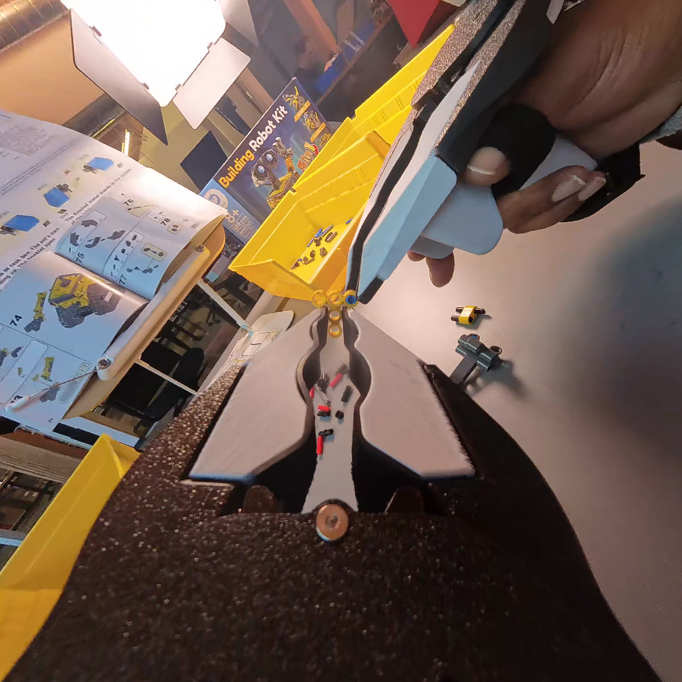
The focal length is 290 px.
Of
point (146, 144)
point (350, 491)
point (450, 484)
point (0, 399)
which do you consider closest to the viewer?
point (450, 484)

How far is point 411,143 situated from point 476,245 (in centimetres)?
6.4

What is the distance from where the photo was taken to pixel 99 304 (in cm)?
34.0

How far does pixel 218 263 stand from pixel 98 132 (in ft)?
9.86

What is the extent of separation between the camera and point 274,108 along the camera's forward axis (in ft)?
1.88

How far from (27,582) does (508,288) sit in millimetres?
681

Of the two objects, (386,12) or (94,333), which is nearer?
(94,333)

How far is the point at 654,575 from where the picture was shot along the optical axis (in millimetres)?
102

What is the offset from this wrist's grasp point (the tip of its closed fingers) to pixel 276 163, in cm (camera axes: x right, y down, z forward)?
(-13.8, -36.3, 45.7)

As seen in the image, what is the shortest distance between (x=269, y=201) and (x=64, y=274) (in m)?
0.41

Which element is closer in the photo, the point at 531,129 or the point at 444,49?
the point at 531,129

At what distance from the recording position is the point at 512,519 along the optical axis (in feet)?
0.18

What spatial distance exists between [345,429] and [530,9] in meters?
0.25

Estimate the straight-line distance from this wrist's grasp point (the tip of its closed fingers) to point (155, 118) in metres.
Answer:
0.68

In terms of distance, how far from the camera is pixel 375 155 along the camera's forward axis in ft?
1.26

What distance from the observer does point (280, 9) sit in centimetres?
87.6

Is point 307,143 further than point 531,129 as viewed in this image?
Yes

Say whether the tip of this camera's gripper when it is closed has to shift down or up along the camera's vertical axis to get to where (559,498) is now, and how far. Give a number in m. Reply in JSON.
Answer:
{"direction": "down", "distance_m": 0.086}

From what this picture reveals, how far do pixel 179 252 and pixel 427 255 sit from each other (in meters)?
0.34

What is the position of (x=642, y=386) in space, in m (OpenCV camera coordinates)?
(0.140, 0.021, 0.132)

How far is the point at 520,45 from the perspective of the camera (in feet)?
0.32

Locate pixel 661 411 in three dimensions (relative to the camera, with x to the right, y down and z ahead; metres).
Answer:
(0.139, 0.030, 0.124)

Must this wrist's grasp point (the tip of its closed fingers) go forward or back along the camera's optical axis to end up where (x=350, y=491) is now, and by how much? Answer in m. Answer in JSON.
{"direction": "forward", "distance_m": 0.055}

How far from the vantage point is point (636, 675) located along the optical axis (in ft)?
0.13

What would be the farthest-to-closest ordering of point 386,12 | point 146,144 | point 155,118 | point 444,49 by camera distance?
1. point 146,144
2. point 386,12
3. point 155,118
4. point 444,49

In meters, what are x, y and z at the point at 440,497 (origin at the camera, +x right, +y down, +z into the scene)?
(0.021, 0.033, 0.060)

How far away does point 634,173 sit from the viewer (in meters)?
0.16
